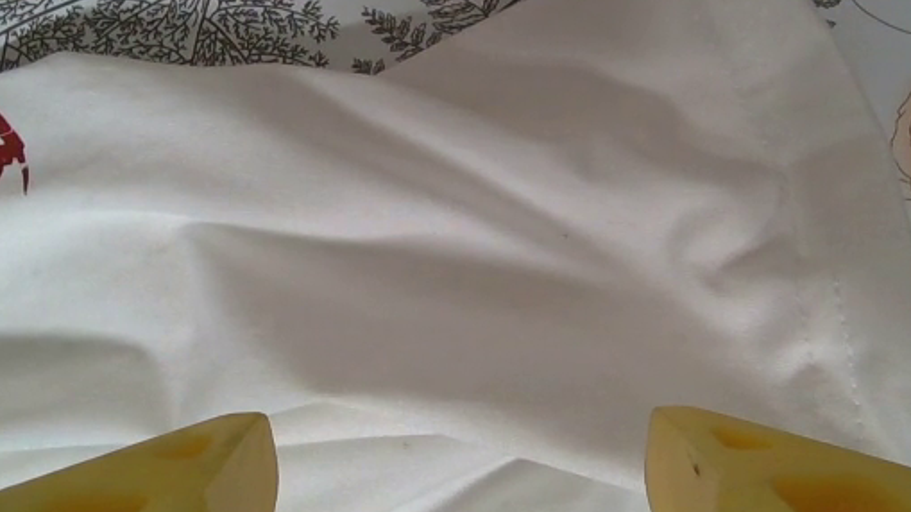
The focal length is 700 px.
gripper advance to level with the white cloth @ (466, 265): 2.5 in
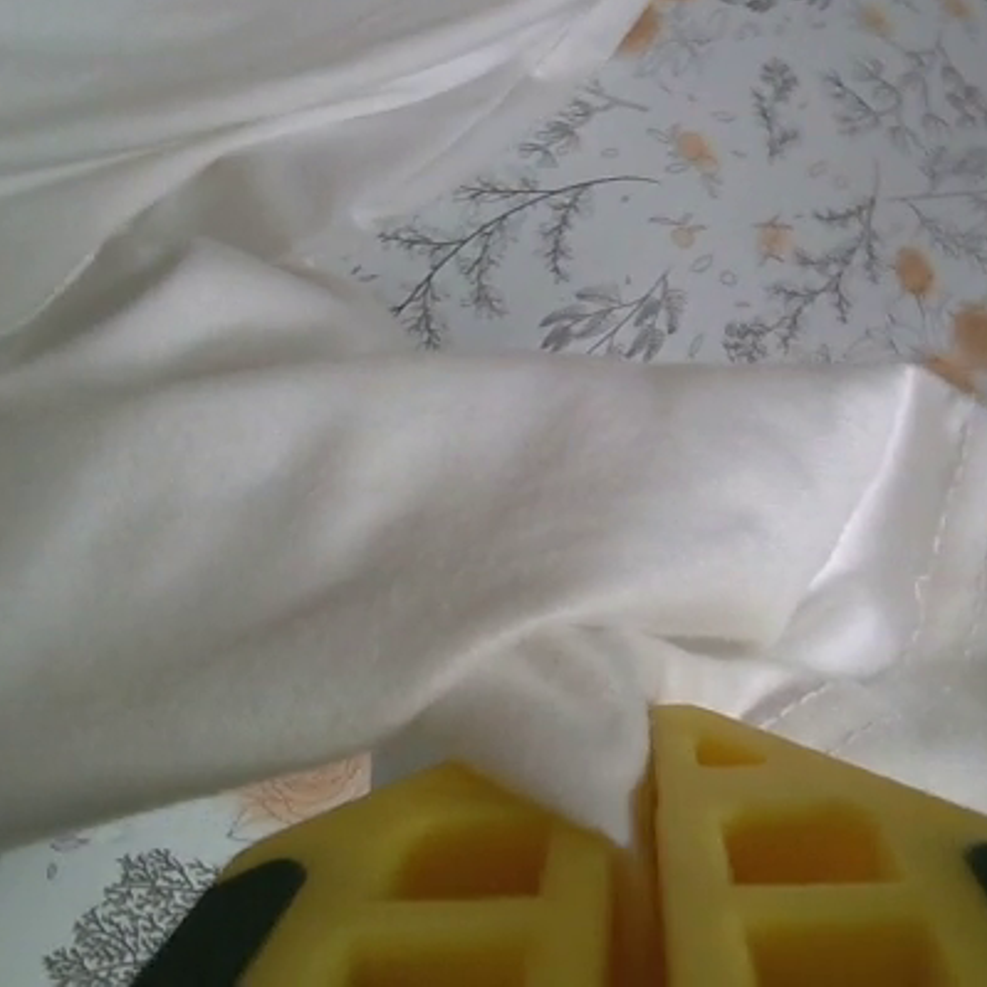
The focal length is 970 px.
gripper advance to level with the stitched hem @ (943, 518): 1.4 in
